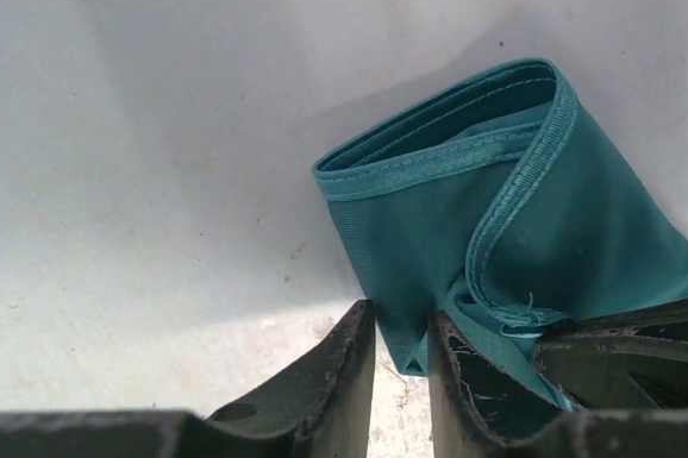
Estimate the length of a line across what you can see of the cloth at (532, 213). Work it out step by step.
Real size ≈ 8.3 cm
Edge pixels: (380, 331), (616, 149)
Size in the image = √((616 − 380)² + (331 − 149)²) = 298 px
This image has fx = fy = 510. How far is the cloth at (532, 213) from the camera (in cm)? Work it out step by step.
Depth = focal length × real size ÷ size in the image = 510 × 8.3 ÷ 298 = 14.2 cm
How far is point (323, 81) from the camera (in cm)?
13.9
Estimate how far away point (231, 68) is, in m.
0.134
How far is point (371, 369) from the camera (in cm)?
15.1
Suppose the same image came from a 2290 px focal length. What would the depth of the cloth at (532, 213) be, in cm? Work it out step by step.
Depth = focal length × real size ÷ size in the image = 2290 × 8.3 ÷ 298 = 63.8 cm
